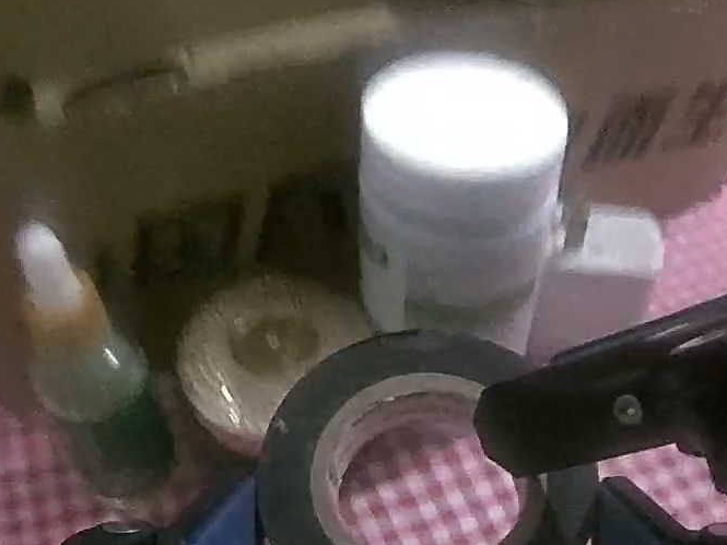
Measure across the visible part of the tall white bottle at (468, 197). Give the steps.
Real span ≈ 5.1 cm
Edges: (359, 187), (559, 206)
Span in the image = sqrt((559 - 359)^2 + (206 - 187)^2) = 201 px
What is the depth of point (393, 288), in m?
0.219
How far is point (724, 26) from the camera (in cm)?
26.9
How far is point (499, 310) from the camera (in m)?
0.223
